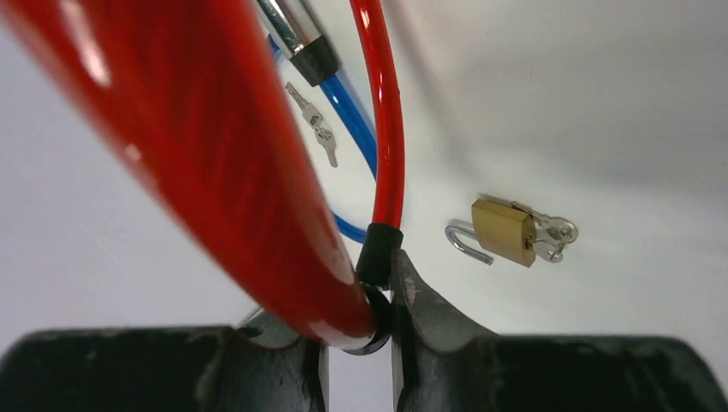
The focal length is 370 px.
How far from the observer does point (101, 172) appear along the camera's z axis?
594mm

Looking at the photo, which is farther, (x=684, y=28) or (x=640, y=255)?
(x=640, y=255)

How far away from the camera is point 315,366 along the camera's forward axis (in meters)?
0.084

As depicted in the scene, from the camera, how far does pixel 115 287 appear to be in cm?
62.4

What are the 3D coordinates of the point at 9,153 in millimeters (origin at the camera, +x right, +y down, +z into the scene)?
(-520, -79, 532)

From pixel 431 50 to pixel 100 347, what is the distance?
16.5 cm

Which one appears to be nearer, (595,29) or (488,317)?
(595,29)

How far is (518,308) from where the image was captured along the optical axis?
0.264 meters

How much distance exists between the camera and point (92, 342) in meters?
0.034

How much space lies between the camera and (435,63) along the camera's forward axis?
169mm

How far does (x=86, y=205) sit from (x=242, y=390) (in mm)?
697

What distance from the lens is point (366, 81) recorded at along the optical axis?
8.42 inches

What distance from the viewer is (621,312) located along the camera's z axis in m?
0.193

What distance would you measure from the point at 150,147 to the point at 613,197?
16.4cm

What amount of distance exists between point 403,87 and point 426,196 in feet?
0.268

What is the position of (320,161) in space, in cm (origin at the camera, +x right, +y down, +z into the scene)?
(-4.5, -4.2, 33.8)

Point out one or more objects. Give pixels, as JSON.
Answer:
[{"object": "red cable lock", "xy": [215, 172]}]

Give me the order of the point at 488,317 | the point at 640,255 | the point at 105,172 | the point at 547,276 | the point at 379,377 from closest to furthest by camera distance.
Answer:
1. the point at 640,255
2. the point at 547,276
3. the point at 488,317
4. the point at 379,377
5. the point at 105,172
